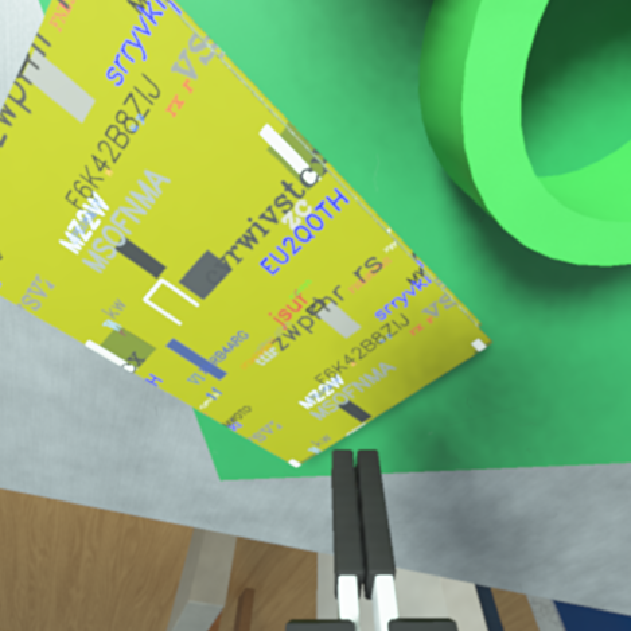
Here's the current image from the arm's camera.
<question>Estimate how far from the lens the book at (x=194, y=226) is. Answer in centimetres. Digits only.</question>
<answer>14.1</answer>
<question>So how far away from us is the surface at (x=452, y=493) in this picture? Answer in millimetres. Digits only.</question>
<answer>264</answer>
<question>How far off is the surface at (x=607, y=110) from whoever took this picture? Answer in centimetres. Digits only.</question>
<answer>13.1</answer>
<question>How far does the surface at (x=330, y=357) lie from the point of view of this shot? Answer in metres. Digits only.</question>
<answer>0.176</answer>
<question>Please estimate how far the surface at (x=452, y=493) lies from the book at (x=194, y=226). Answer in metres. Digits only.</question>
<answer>0.243</answer>
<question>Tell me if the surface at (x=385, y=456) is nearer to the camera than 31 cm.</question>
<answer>yes</answer>
